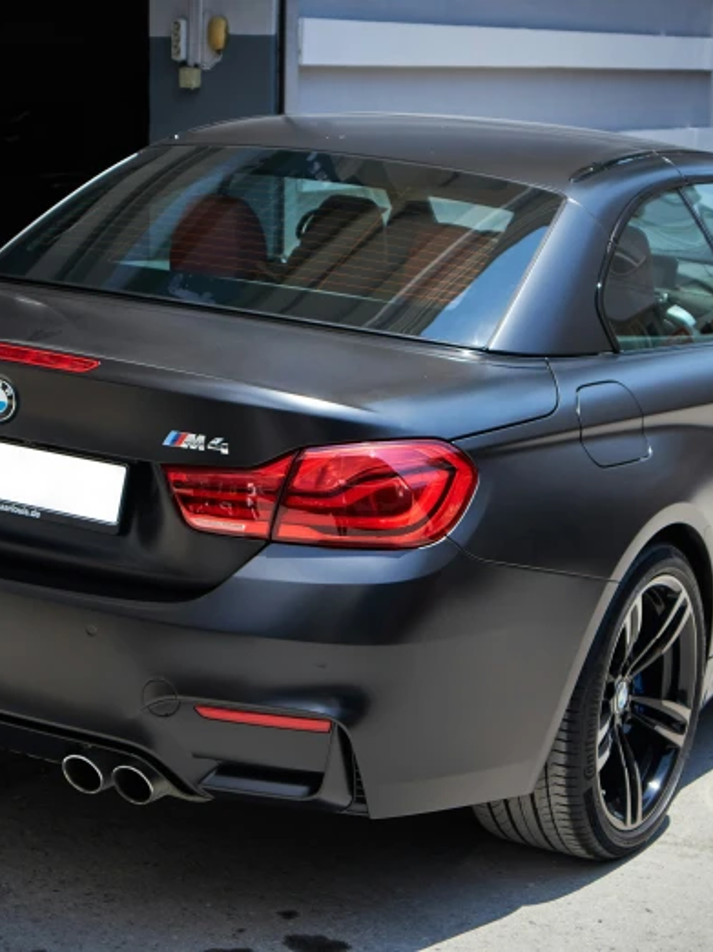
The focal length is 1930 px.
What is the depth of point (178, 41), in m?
8.938
